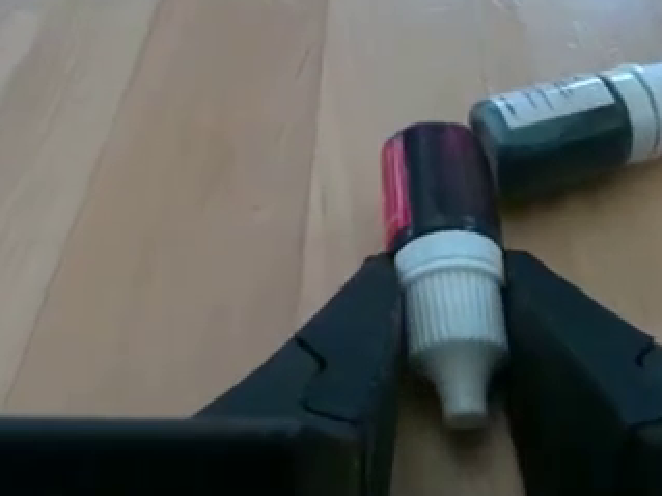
- Could a parallel gripper set to 30 mm close around the brown-labelled dropper bottle at (440, 216)? True or false?
- True
- I need the actual distance from the red label at (391, 156) to the brown-labelled dropper bottle at (440, 216), not the on-screen one. Tell me briefly.
- Approximately 17 mm.
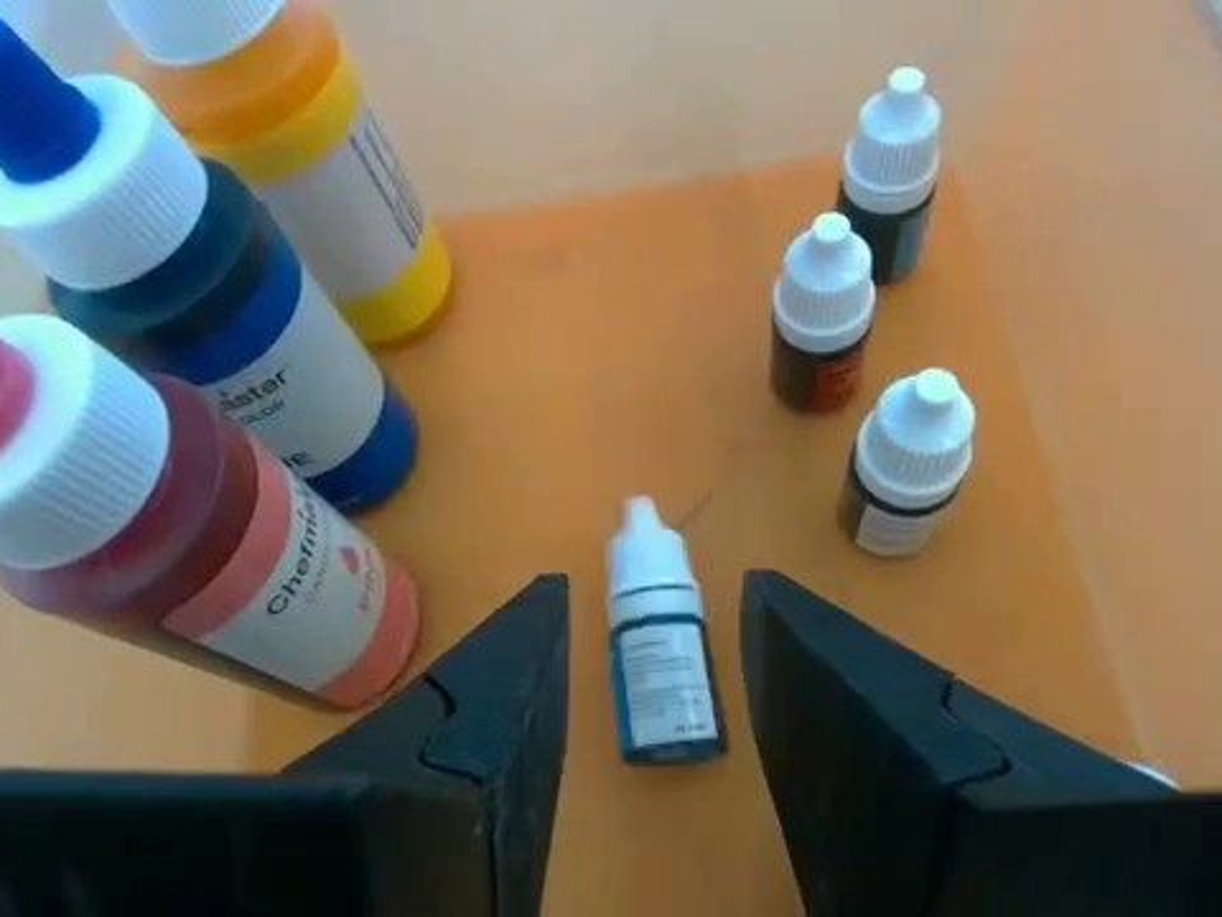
- Could a parallel gripper set to 40 mm close around the small white-capped bottle at (915, 441)? True or false?
- True
- I need the actual distance from the yellow-capped bottle at (240, 64) to the small white-capped bottle at (915, 441), not the on-screen one. Tell me briefly.
- Approximately 126 mm.
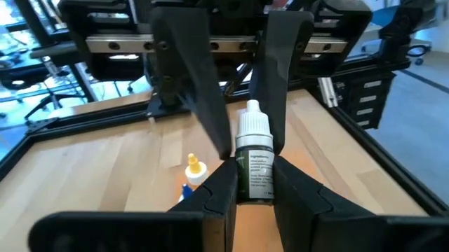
- Could a parallel gripper set to 36 mm close around the bottle at (255, 154)? True or false?
- True
